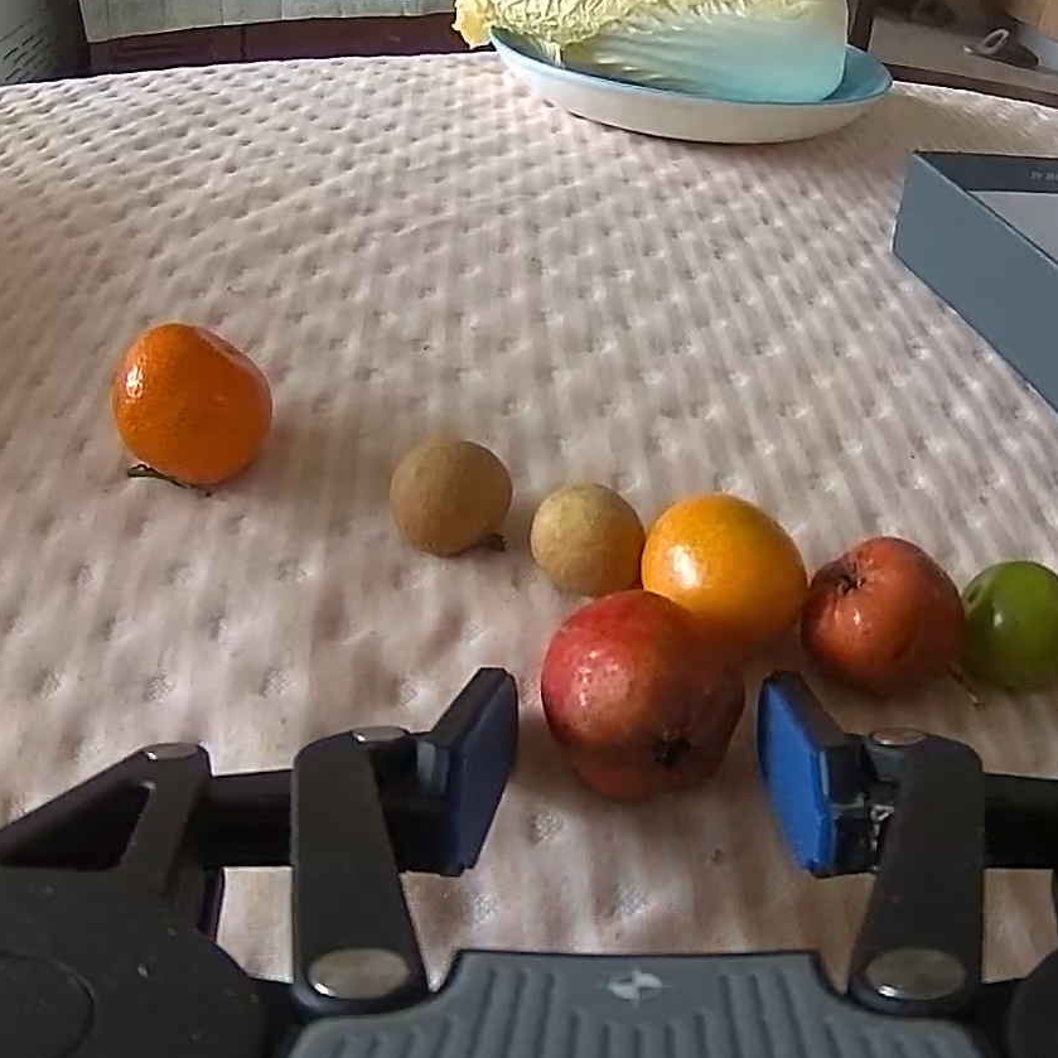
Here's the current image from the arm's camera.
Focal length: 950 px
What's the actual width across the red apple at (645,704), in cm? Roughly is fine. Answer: ~3 centimetres
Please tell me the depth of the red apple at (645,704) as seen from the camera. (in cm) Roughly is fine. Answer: ~14 centimetres
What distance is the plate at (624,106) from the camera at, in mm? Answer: ~385 millimetres
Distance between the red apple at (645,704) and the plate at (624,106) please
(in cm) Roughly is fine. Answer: ~31 centimetres
